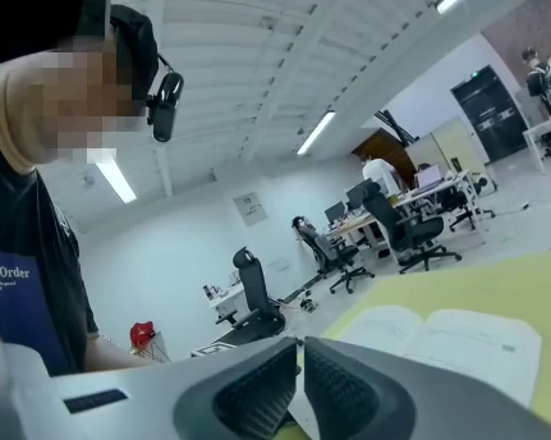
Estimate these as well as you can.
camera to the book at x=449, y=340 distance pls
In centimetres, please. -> 16 centimeters
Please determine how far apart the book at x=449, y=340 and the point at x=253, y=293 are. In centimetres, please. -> 173 centimeters
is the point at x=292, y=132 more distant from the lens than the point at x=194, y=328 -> yep
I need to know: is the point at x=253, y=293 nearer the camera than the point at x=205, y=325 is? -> yep
